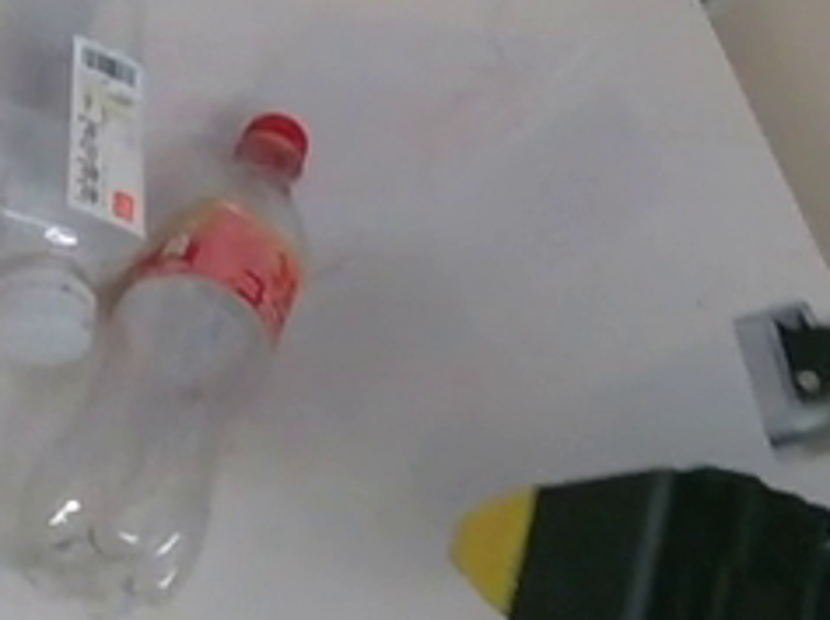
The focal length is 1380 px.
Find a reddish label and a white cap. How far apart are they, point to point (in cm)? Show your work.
Reddish label: at (222, 243), depth ~ 52.5 cm
White cap: at (40, 310), depth ~ 48.7 cm
Difference in the image plane ~ 6.8 cm
Depth difference = 52.5 - 48.7 = 3.8 cm
Straight-line distance = sqrt(difference in the image plane**2 + depth difference**2) = sqrt(6.8**2 + 3.8**2) = 7.8 cm
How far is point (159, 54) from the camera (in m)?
0.639
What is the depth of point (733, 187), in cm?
87.3
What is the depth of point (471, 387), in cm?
64.9
